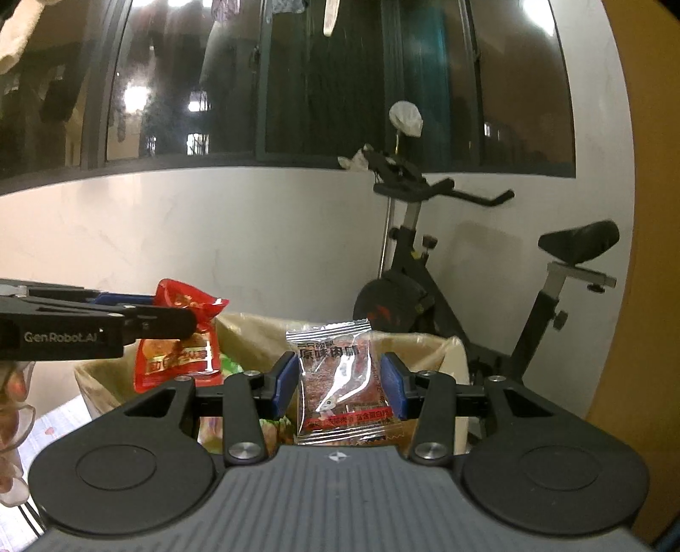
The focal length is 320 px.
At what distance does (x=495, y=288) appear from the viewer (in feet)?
3.757

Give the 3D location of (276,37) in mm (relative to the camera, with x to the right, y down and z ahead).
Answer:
(-312, -1199, 1183)

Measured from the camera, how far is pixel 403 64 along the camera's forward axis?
150.2 centimetres

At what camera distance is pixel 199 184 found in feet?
3.481

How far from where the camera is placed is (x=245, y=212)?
46.44 inches

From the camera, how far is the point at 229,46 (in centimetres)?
108.9

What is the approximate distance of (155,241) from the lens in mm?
1004

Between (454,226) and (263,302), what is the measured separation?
873 millimetres

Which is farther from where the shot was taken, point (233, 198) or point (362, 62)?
point (362, 62)

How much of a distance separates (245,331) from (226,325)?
0.030 metres

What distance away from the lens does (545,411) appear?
6.4cm

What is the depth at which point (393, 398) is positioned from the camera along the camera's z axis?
0.341 ft

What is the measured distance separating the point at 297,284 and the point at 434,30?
5.396 feet

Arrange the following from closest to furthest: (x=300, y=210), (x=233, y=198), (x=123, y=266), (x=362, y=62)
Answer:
(x=123, y=266) → (x=233, y=198) → (x=300, y=210) → (x=362, y=62)

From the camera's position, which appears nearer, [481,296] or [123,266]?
[123,266]

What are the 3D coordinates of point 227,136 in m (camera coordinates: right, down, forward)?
(-0.485, -0.623, 1.195)

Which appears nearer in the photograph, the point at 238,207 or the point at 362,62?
the point at 238,207

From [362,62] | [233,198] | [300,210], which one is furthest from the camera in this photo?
[362,62]

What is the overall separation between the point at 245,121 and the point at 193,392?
1.409m

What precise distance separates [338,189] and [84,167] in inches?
44.50

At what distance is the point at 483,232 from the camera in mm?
1161

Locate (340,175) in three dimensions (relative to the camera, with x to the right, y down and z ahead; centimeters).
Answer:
(0.0, -48.9, 139.2)

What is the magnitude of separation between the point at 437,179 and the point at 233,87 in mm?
1016
